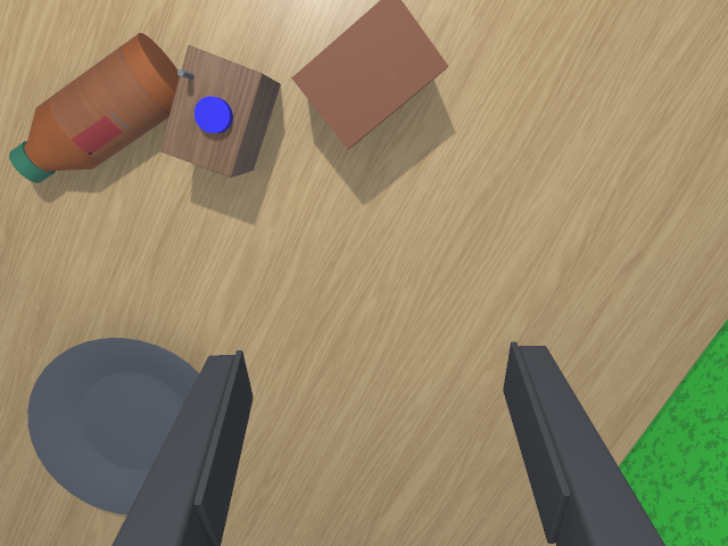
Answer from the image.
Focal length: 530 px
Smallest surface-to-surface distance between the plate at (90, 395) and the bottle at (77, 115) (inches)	5.5
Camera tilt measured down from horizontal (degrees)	75
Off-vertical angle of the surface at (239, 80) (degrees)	90
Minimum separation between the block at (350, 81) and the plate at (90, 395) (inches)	9.3
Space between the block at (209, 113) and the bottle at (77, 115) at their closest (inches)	0.2
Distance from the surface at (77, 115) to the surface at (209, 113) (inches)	4.2
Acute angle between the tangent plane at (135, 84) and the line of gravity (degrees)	79
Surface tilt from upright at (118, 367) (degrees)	68
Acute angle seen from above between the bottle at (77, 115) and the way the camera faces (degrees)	56
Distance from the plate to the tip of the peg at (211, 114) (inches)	0.3
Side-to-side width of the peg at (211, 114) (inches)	0.9
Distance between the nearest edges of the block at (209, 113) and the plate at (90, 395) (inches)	6.7
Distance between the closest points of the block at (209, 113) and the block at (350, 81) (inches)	0.8
